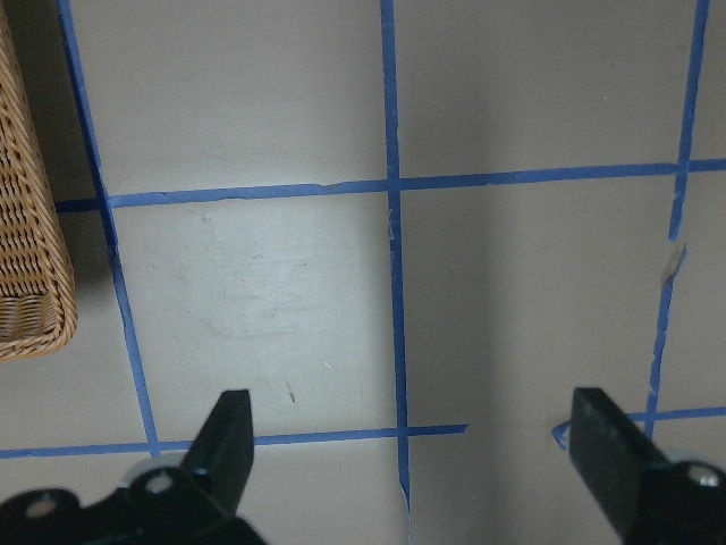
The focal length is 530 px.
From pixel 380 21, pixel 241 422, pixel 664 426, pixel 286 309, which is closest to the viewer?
pixel 241 422

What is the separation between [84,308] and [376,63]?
12.82 inches

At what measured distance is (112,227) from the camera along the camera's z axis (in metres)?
0.444

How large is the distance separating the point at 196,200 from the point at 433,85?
21.3cm

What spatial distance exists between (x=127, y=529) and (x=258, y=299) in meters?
0.383

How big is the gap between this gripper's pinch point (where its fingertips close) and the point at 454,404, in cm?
36.3

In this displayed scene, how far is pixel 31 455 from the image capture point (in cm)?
51.2

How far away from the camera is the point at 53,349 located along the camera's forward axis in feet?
1.327

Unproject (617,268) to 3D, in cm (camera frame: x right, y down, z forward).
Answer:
(21.5, -0.2, 46.6)

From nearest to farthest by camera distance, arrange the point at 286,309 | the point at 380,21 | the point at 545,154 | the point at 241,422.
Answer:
the point at 241,422
the point at 380,21
the point at 545,154
the point at 286,309

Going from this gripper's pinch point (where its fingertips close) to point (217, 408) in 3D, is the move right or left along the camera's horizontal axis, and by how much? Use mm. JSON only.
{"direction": "left", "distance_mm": 49}

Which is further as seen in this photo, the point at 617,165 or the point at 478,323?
the point at 478,323

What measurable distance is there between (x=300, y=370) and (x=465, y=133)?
25.5 centimetres

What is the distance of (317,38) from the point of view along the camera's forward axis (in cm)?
40.3

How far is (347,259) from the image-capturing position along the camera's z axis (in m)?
0.458

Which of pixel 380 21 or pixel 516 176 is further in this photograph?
pixel 516 176

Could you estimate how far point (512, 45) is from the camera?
40.8cm

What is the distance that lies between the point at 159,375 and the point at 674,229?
0.475 m

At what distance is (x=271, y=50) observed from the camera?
1.328ft

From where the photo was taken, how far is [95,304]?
0.465 meters

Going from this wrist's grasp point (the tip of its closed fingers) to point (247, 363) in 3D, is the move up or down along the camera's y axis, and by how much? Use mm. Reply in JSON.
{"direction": "down", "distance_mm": 47}

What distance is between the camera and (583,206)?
0.448 meters

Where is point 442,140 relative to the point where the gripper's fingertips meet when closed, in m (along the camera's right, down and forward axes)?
(0.045, -0.144, 0.269)

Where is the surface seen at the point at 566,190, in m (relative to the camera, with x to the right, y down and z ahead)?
(0.162, -0.067, 0.443)

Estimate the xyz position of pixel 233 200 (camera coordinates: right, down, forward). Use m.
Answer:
(-0.115, -0.058, 0.440)

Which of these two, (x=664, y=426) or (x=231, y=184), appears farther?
(x=664, y=426)

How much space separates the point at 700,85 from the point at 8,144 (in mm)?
518
